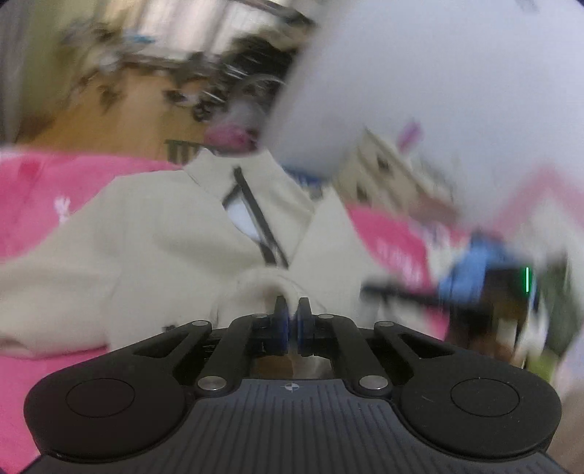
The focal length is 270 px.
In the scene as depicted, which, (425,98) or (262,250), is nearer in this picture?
(262,250)

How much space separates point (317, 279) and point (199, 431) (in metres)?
0.35

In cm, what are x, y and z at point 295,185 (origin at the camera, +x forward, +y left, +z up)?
(48.9, -0.3, 10.1)

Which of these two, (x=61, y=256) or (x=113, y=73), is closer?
(x=61, y=256)

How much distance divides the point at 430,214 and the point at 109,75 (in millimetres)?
2443

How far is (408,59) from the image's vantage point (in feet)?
3.39

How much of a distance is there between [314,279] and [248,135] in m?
1.28

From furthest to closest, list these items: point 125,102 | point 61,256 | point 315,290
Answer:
1. point 125,102
2. point 315,290
3. point 61,256

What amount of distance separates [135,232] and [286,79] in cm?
134.5

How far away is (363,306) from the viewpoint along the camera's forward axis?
1.273 ft

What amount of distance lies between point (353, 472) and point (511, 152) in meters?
1.35

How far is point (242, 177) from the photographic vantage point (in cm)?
44.1

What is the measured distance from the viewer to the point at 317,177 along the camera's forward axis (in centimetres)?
154.3

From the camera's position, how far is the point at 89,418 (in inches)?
1.50

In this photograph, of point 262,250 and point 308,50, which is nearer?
point 262,250

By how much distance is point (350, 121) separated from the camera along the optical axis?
4.256ft

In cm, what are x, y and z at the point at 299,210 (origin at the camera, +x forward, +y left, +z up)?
(46.1, -1.0, 5.0)

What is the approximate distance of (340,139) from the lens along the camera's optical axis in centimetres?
137.5

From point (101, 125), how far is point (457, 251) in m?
1.69

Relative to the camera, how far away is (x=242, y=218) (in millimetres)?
417

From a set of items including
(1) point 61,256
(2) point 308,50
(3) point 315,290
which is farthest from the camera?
(2) point 308,50

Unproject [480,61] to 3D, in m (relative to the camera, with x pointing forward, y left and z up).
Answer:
(0.927, -0.963, 0.923)

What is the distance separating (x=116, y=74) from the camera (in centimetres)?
152.5
